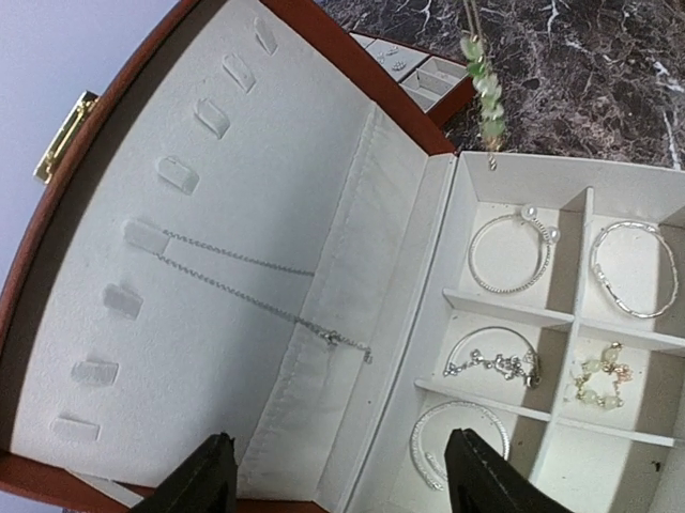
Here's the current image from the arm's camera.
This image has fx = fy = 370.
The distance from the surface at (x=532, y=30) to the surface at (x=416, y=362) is 14.1 inches.
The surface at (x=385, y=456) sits 7.3 inches from the camera.
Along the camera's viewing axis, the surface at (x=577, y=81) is 9.9 inches out.
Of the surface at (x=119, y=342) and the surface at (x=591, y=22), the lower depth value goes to the surface at (x=119, y=342).
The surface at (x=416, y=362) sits 7.9 inches from the camera.
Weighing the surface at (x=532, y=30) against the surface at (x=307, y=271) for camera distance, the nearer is the surface at (x=307, y=271).
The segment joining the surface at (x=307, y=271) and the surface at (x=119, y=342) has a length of 3.5 inches.
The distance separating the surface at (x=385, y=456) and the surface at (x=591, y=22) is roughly 17.3 inches.
